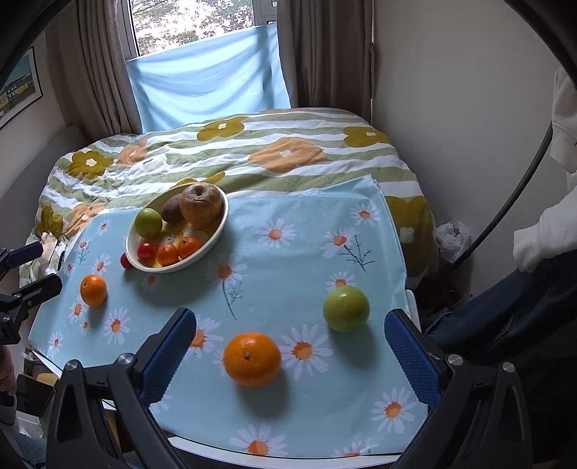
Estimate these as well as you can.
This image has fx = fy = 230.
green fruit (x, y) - 345,309
